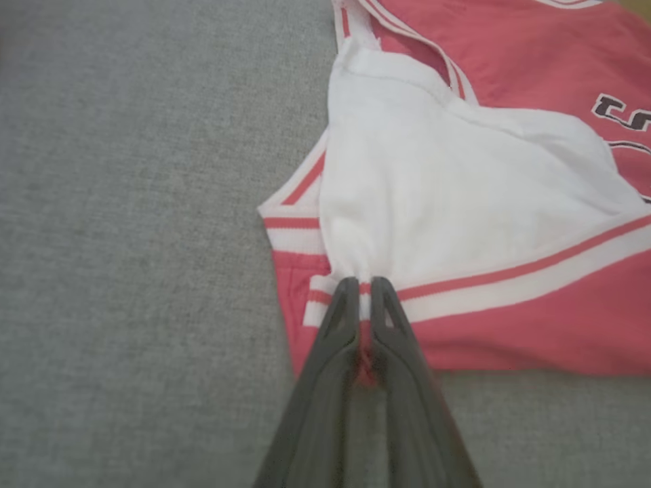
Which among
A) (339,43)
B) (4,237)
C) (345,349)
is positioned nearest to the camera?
(345,349)

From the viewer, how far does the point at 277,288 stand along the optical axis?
0.110 meters

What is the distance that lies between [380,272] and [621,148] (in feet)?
0.521

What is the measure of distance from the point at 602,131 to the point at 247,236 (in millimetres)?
195

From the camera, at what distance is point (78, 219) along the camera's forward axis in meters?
0.111

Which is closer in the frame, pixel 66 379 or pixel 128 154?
pixel 66 379

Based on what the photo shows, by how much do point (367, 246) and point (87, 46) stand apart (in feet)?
0.464

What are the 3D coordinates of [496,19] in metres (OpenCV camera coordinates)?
(0.104, -0.138, 0.193)

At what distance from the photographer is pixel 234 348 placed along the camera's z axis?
0.332 ft

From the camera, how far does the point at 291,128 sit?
13.8cm

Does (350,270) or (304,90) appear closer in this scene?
(350,270)

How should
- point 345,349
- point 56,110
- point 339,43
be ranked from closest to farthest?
point 345,349, point 56,110, point 339,43

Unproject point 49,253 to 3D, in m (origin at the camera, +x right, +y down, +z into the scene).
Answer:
(-0.082, 0.003, 0.105)

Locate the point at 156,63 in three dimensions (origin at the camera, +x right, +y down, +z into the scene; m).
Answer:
(-0.069, -0.074, 0.144)

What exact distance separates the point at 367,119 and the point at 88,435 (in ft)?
0.460

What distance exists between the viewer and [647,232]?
11.5 centimetres

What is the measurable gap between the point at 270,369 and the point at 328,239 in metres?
0.045

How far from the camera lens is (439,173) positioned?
13.0 centimetres

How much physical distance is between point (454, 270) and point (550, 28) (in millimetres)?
190

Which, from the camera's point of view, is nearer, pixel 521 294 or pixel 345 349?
pixel 345 349

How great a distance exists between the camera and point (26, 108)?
4.96 inches

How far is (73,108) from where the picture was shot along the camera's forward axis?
129 millimetres

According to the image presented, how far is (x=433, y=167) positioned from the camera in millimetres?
132
